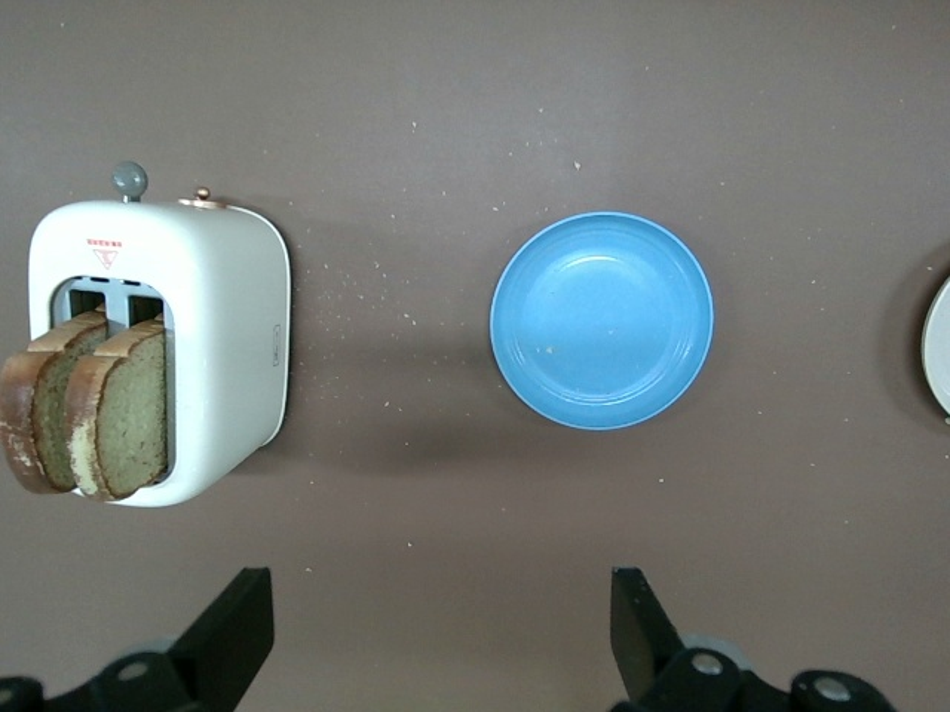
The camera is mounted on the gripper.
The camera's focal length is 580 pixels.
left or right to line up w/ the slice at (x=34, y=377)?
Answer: left
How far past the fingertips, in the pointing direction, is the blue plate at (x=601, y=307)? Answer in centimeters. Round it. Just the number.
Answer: 37
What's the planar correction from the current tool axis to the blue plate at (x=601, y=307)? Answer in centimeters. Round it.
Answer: right: 12, up: 8
